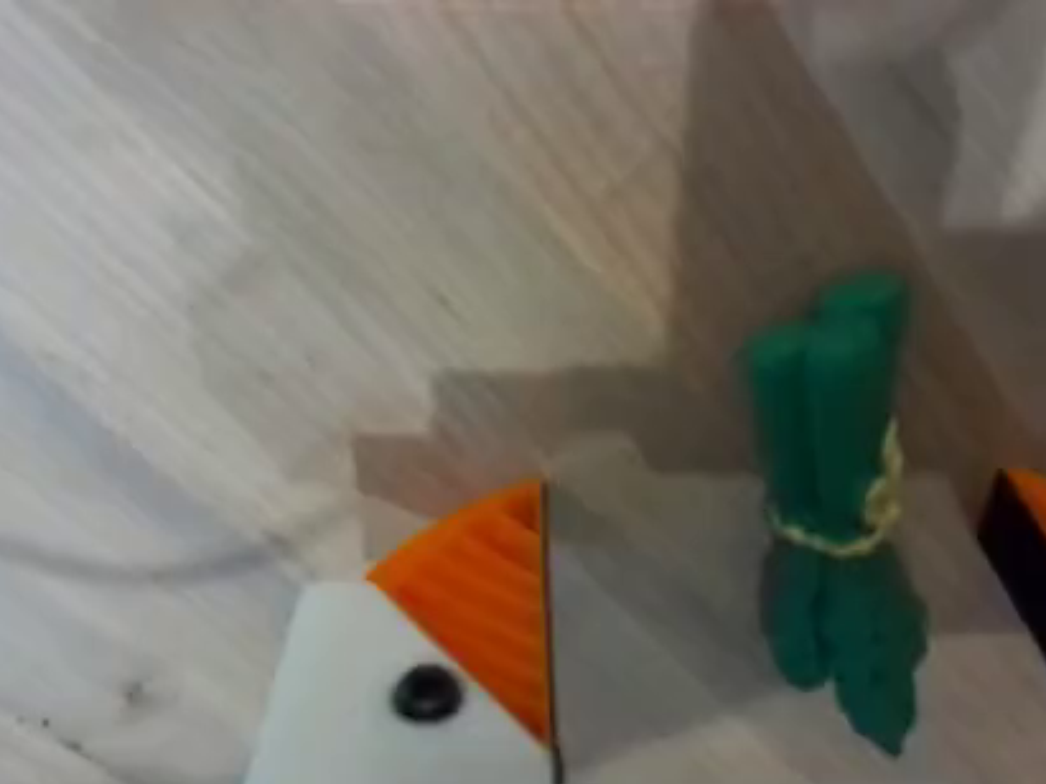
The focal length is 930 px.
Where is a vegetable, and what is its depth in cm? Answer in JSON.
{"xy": [836, 497], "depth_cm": 17.1}
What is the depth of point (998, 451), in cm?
19.3
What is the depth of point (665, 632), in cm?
21.9
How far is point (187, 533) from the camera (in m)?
0.201
